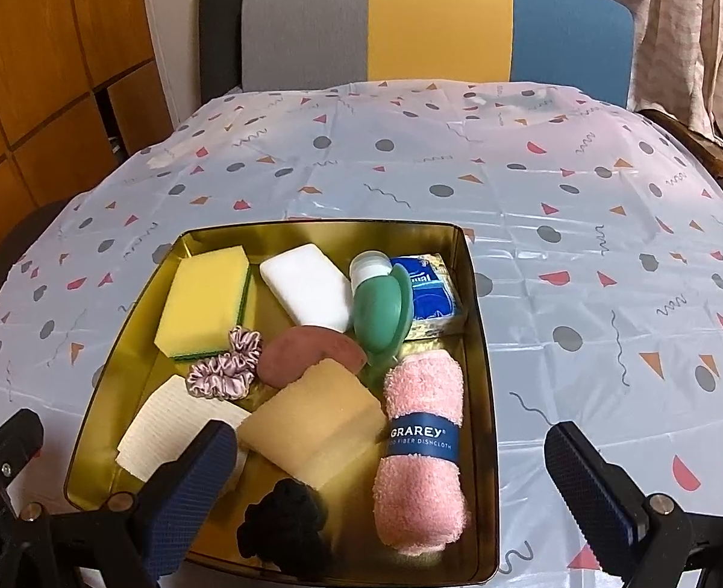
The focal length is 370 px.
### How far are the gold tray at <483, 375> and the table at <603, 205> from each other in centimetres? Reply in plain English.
Roughly 39.3 cm.

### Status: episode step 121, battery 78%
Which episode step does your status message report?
Step 121

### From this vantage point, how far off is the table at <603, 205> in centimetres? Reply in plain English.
Looks like 44.0 cm.

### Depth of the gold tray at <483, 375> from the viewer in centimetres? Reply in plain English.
Roughly 21.8 cm.

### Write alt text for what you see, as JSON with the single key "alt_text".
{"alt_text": "A gold-coloured tray of sponges, cloths, scrunchies and a green bottle on a patterned tablecloth, with gripper fingers on either side."}

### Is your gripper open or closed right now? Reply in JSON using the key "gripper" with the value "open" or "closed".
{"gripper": "open"}

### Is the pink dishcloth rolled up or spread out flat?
Rolled up

